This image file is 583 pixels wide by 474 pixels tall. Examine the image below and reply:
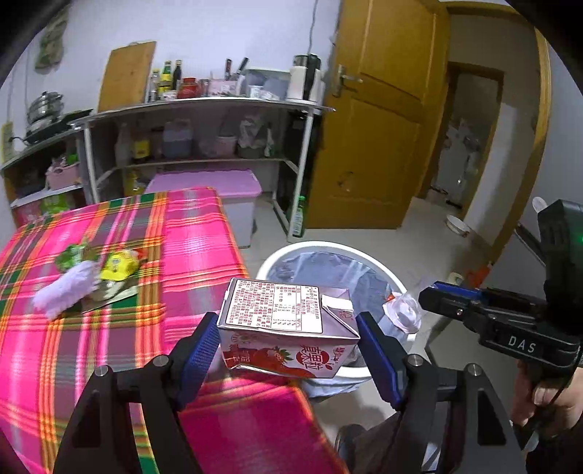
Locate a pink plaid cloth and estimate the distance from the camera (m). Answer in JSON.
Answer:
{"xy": [190, 248], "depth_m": 0.293}

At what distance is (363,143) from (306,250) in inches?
40.57

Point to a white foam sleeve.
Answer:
[66,288]

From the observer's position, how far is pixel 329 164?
3.754 feet

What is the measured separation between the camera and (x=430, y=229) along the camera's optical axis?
175.4 centimetres

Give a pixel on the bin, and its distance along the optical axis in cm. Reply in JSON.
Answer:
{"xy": [317, 248], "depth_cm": 39.3}

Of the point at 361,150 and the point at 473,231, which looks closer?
the point at 361,150

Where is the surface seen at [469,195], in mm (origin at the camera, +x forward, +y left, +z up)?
(1838, -2019, 665)

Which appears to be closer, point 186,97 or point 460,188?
point 186,97

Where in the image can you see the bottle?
[401, 314]

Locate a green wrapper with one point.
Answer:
(71, 253)

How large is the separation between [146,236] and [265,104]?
2.656 feet

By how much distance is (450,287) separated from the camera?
170 mm

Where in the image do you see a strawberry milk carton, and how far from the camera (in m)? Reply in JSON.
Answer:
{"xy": [288, 325], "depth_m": 0.106}

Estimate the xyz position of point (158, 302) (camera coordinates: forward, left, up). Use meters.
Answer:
(0.213, 0.143, -0.052)

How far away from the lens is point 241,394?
0.156 metres

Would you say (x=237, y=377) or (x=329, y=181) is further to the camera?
(x=329, y=181)

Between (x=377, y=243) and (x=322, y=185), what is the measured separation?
21.06 inches

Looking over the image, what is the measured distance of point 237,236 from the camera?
3.544ft

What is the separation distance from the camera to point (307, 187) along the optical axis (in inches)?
49.06

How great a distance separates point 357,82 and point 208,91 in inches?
30.67

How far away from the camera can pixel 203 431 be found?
123mm

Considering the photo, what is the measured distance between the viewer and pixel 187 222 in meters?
0.342
